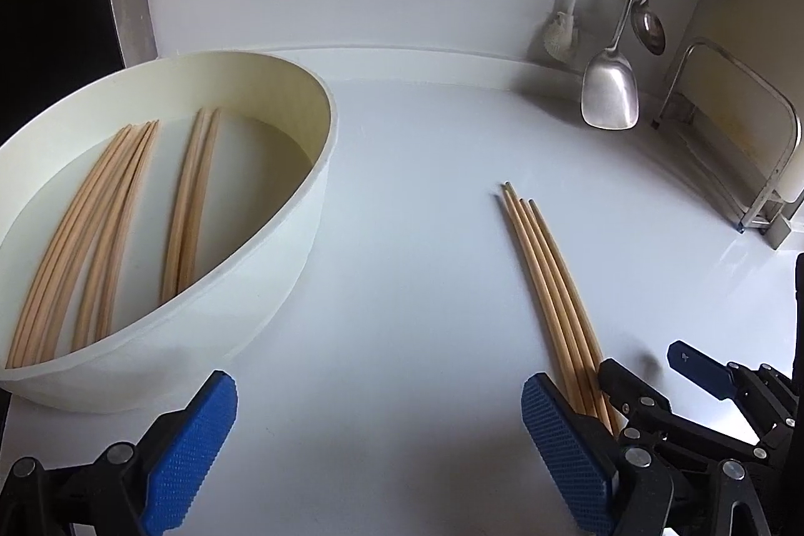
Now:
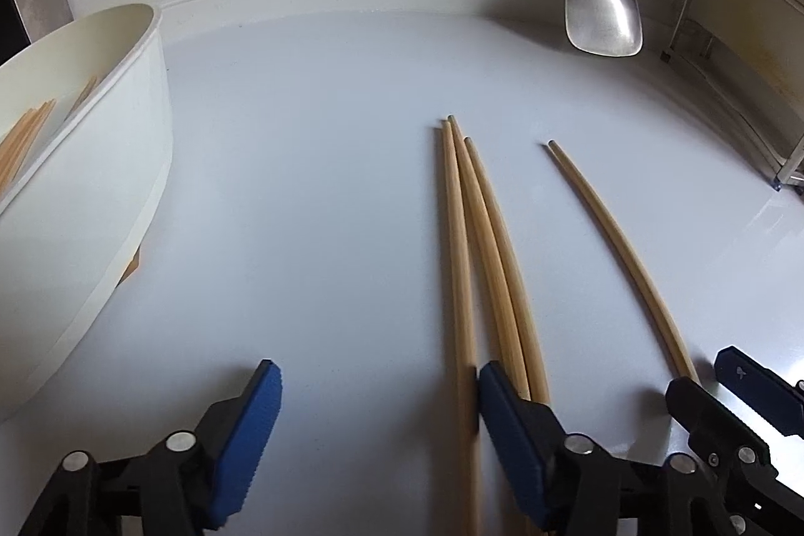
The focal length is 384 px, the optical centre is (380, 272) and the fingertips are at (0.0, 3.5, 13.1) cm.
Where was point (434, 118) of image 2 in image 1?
[494, 183]
